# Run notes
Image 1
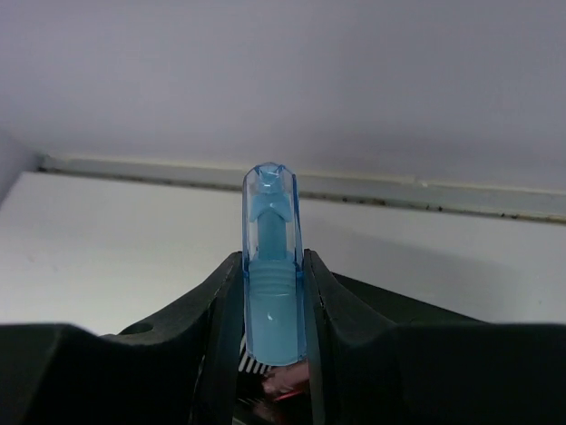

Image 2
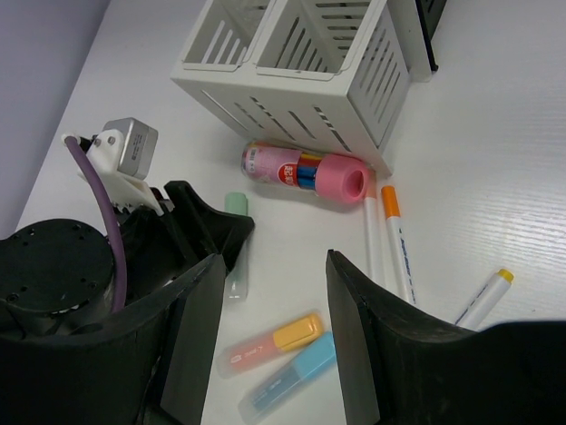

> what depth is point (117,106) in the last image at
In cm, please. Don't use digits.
sixty-two centimetres
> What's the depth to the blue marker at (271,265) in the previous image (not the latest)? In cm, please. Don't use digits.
thirteen centimetres
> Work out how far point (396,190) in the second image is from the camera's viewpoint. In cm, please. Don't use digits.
thirty-two centimetres
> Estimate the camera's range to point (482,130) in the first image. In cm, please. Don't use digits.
thirty centimetres
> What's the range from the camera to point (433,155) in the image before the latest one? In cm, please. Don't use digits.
thirty-five centimetres
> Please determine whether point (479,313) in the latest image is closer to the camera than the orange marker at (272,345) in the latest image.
yes
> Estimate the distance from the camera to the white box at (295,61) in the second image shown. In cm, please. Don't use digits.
thirty-one centimetres
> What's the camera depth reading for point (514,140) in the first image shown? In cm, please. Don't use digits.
thirty centimetres
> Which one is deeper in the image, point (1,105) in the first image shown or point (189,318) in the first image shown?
point (1,105) in the first image shown
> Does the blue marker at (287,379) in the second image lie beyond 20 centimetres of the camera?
yes
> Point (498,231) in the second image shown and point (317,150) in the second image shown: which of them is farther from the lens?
point (317,150) in the second image shown
